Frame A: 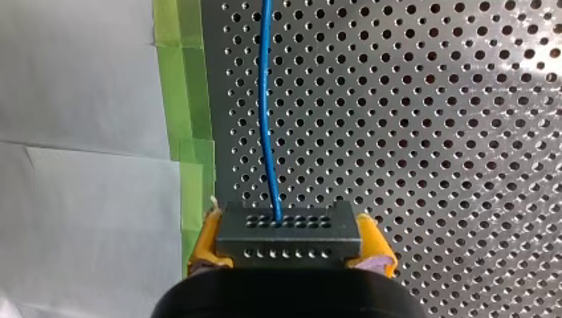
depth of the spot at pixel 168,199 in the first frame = 46 cm
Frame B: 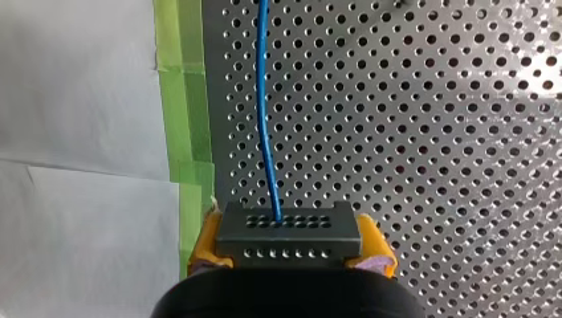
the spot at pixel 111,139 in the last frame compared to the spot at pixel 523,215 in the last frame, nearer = the spot at pixel 523,215 in the last frame
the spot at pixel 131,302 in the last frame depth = 51 cm
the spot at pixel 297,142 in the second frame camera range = 41 cm
